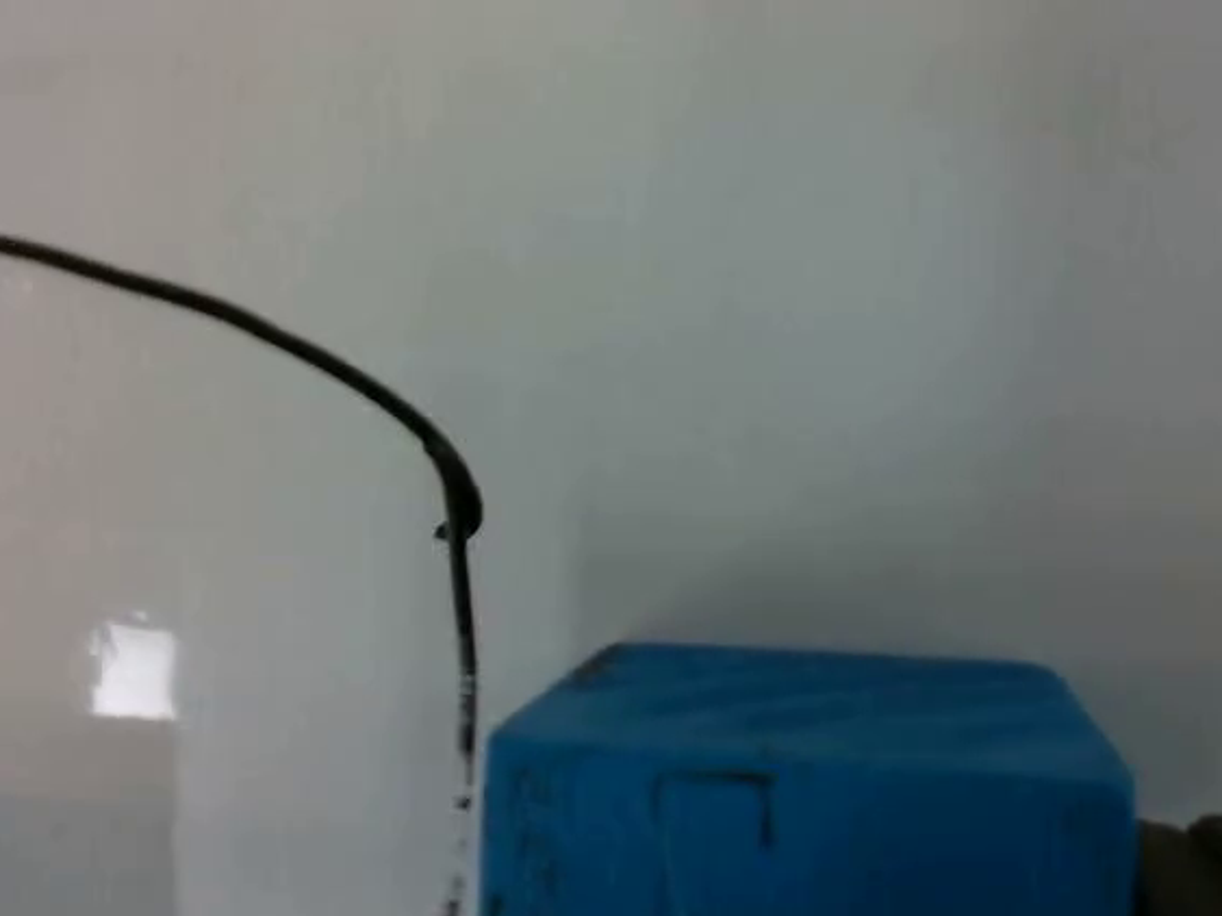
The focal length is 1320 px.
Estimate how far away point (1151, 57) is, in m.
0.139
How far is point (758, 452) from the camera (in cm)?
14.9
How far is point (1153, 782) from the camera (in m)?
0.144
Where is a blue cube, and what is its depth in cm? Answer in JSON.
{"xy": [808, 845], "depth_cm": 9.9}
